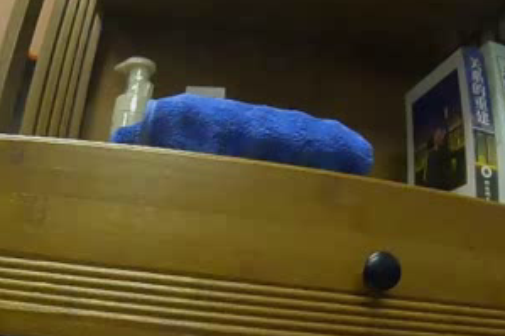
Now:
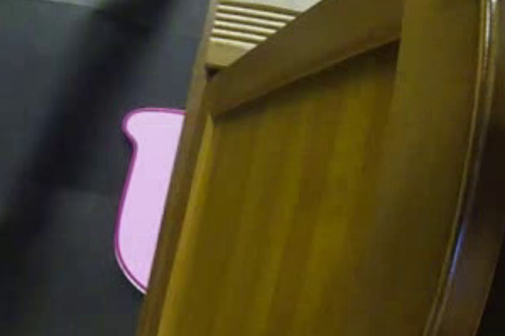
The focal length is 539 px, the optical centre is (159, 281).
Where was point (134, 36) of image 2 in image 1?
out of view
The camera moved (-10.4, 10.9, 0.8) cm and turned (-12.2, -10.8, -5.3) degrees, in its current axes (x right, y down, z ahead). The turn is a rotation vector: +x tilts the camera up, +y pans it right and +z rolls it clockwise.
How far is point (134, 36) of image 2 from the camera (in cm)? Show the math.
In image 1: out of view, so can't triangulate
Estimated depth ≈ 66.5 cm
